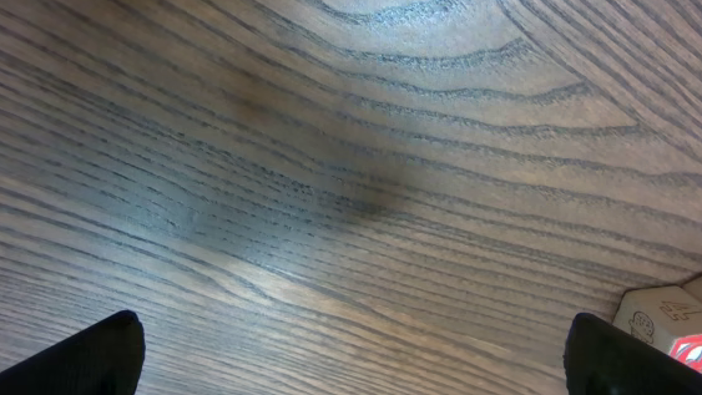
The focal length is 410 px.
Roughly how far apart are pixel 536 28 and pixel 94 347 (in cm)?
15.2

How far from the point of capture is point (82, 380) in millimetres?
74

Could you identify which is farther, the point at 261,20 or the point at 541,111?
the point at 541,111

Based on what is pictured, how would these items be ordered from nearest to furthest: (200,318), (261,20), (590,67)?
(261,20), (590,67), (200,318)

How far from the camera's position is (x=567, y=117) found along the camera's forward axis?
152 mm

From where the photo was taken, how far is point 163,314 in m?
0.167

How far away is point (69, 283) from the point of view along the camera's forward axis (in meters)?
0.154

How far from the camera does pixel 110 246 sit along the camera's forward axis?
149 millimetres

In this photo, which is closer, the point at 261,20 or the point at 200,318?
the point at 261,20

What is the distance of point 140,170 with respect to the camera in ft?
0.454

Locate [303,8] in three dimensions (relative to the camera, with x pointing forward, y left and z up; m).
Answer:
(0.123, 0.014, 0.058)

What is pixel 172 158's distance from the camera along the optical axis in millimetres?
138

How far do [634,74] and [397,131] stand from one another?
0.091 m

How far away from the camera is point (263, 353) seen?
186 mm

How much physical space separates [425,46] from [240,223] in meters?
0.092

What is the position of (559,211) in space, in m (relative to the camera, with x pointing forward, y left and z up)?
(0.173, -0.089, -0.006)

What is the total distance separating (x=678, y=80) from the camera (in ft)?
0.499

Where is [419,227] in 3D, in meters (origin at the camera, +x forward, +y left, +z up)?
(0.166, -0.028, -0.012)

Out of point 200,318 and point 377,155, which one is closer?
point 377,155

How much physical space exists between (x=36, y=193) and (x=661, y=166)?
0.791ft

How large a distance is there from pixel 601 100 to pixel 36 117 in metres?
0.196

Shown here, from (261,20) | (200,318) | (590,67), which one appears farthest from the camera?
(200,318)

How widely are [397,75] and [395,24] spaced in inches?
0.64
